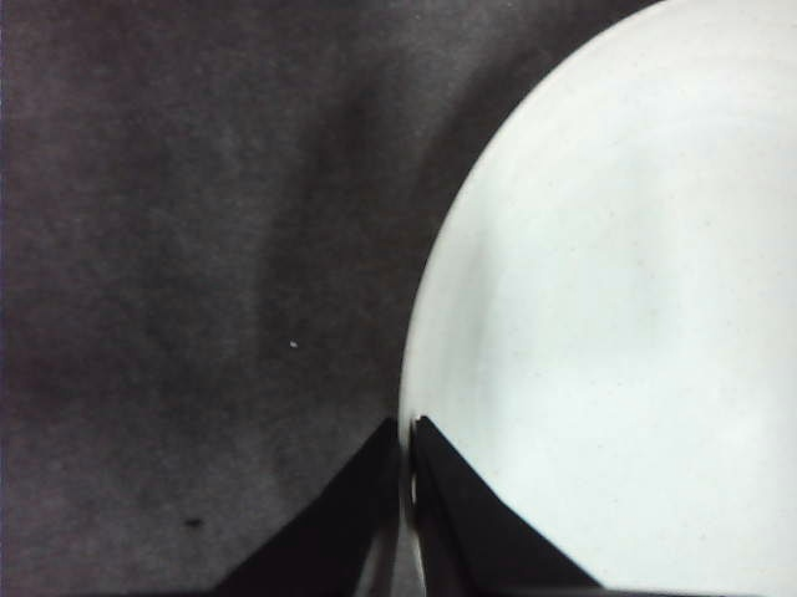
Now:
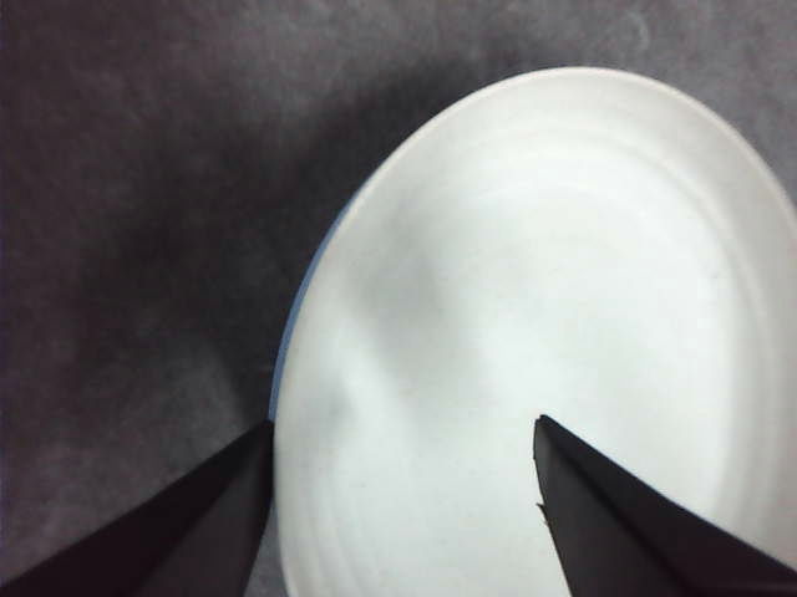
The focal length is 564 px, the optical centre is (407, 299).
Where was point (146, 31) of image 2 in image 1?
out of view
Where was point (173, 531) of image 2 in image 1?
on the gripper
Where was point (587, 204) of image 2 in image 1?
out of view
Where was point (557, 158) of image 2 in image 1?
out of view
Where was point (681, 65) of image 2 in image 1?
out of view
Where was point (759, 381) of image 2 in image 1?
out of view
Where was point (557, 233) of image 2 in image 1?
out of view
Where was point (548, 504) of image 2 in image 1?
on the gripper
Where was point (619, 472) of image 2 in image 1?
on the gripper
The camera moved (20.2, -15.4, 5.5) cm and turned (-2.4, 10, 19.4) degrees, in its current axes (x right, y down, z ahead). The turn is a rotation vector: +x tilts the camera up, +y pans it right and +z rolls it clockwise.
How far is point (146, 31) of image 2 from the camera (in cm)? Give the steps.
Match in image 1: out of view, so can't triangulate
Estimated depth ≈ 15.1 cm
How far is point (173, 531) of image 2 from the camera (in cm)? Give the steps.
Match in image 1: it moves with the camera, so can't triangulate
Estimated depth ≈ 8.0 cm
